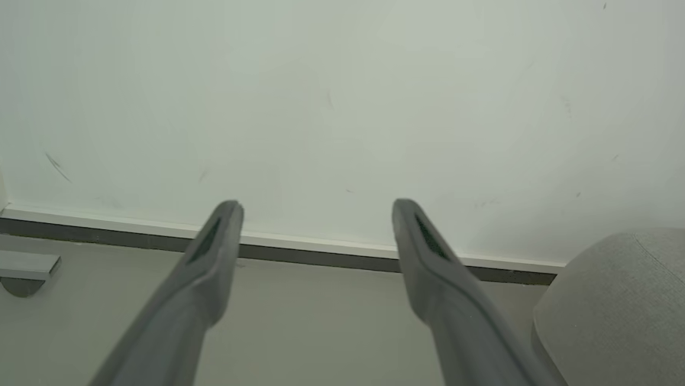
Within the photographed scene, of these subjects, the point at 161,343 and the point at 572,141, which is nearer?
the point at 161,343

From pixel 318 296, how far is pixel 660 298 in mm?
530

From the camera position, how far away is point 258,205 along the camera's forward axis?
2.387 ft

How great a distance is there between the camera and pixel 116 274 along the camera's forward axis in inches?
26.76

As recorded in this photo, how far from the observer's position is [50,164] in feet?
2.038

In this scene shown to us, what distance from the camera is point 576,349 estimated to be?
0.576m

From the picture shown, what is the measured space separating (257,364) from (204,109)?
434mm

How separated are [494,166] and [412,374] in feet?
1.361

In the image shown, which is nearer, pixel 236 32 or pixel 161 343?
pixel 161 343

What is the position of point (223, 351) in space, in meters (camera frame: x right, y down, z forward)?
(-0.198, 0.266, 0.610)

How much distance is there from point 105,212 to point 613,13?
3.165 ft

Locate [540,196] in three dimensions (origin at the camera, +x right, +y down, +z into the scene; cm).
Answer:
(40.9, 0.7, 80.4)

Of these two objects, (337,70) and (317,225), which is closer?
(337,70)

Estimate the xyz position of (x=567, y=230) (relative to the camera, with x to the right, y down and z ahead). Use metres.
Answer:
(0.498, 0.083, 0.866)

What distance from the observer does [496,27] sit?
60.3 cm

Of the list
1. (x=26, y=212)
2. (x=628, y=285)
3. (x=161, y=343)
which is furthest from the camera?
(x=26, y=212)

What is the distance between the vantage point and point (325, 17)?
22.04 inches

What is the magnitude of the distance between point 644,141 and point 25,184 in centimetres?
119.2

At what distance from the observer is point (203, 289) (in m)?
0.080

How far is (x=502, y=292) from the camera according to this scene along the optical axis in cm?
89.1

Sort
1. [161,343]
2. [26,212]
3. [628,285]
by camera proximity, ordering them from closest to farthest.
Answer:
[161,343], [628,285], [26,212]

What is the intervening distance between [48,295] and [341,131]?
0.593m

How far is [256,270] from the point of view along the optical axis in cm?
77.8
